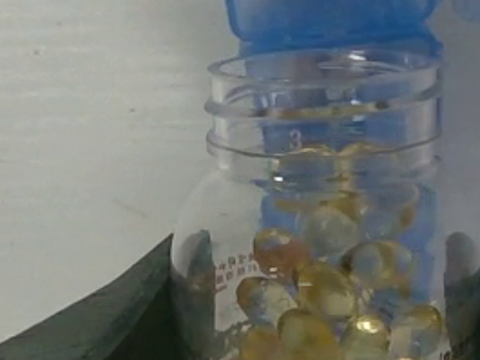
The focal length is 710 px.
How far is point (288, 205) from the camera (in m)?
0.101
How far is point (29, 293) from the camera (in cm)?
19.8
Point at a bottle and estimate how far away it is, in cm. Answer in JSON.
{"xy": [328, 254], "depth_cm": 9.9}
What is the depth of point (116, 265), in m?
0.194
